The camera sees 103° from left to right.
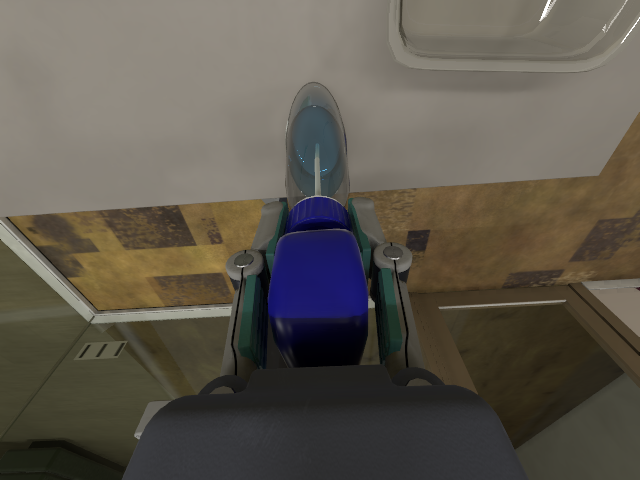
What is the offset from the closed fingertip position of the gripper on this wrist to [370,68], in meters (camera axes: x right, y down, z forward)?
(0.053, -0.176, 0.134)

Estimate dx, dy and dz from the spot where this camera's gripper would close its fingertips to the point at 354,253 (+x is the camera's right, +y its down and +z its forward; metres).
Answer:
(0.013, 0.008, -0.044)

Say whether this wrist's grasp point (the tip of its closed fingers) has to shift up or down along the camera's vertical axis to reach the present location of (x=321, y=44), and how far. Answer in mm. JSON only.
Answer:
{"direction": "up", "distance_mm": 191}

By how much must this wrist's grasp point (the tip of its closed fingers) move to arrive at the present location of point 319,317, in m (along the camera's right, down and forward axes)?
(0.000, 0.027, -0.057)

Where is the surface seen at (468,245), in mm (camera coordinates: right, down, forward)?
(809, 30, 1407)

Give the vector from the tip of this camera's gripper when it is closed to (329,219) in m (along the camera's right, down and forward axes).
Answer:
(0.005, -0.006, -0.018)

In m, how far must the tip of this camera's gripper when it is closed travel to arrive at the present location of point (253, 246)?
0.038

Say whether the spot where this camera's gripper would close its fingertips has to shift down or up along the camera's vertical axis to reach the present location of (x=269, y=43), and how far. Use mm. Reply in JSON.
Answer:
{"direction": "up", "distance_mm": 191}

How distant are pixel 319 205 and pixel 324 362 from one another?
0.231 feet

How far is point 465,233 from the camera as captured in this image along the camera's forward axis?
135.6 cm

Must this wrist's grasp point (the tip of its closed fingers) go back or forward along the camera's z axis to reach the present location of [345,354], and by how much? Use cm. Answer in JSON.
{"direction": "back", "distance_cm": 5.5}

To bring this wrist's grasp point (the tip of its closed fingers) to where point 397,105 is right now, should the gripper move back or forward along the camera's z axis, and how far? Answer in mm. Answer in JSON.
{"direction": "forward", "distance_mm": 156}

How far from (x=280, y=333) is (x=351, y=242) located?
40 mm

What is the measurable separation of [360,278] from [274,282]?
0.029m

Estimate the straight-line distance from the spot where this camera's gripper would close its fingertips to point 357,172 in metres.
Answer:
0.228

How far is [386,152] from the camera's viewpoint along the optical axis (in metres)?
0.326

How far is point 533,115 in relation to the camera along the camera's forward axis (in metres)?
0.302

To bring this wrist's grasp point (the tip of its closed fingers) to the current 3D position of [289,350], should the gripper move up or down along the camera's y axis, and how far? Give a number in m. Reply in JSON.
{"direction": "down", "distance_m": 0.038}

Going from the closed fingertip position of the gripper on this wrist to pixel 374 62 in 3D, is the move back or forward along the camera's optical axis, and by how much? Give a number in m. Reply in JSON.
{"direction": "forward", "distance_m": 0.131}

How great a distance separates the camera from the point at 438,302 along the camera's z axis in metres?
1.578
